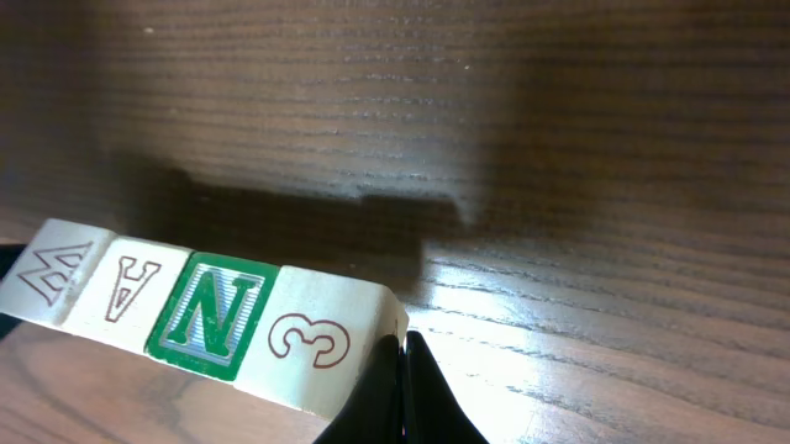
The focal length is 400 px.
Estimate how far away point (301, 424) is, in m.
0.155
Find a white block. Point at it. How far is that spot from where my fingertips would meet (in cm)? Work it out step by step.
Where the fingertips would meet: at (390, 367), depth ≈ 9.5 cm
White block: at (330, 312), depth ≈ 9.3 cm
Ahead = object depth - fingertip depth = 9.3 - 9.5 = -0.2 cm
Right of the fingertips ≈ -1.4 cm
Down from the fingertips ≈ -1.3 cm
Straight-line distance = sqrt(ahead^2 + right^2 + down^2) = sqrt((-0.2)^2 + (-1.4)^2 + (-1.3)^2) = 1.9 cm
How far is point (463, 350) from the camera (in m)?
0.127
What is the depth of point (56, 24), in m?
0.142
